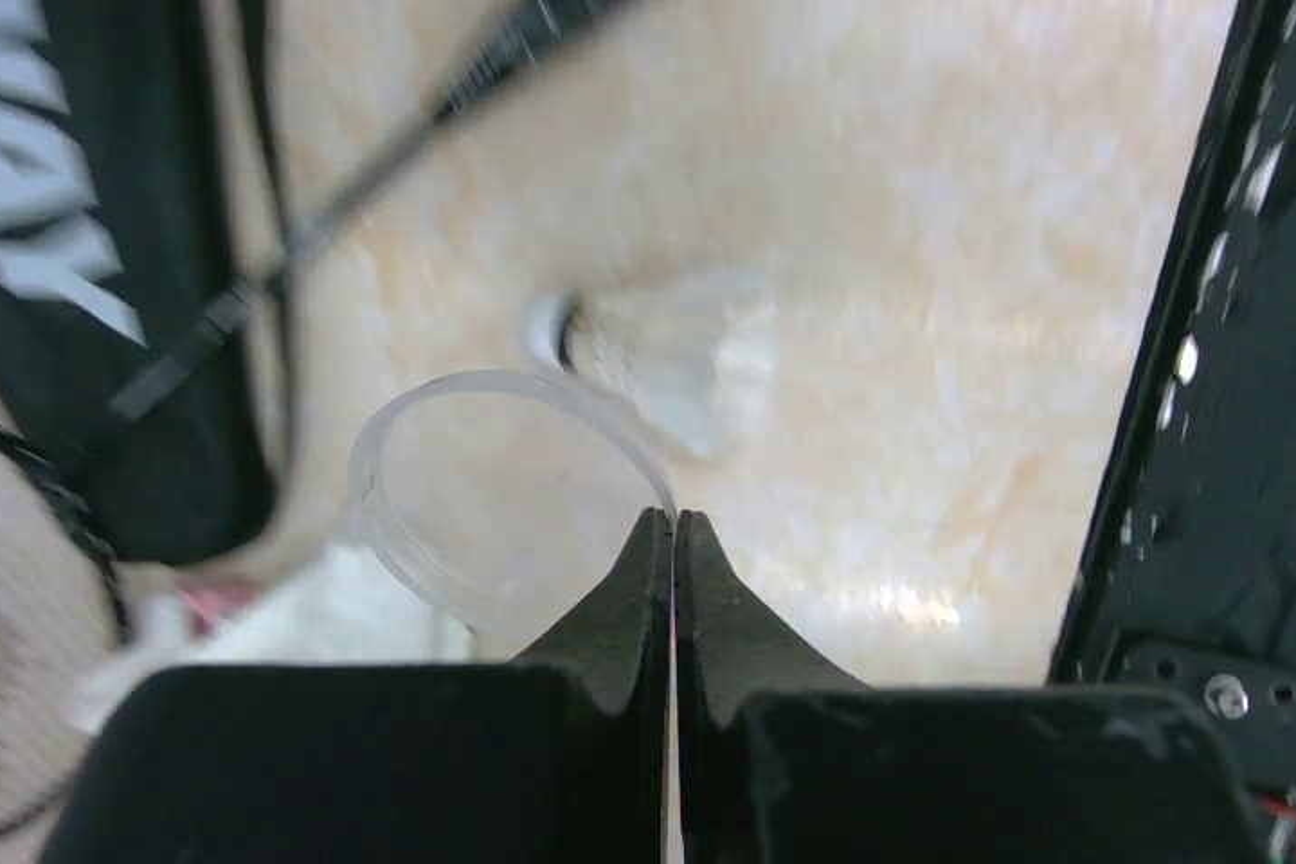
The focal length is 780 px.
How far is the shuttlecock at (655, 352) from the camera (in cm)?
28.9
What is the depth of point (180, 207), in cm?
28.2
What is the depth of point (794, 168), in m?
0.27
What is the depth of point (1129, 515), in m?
0.28
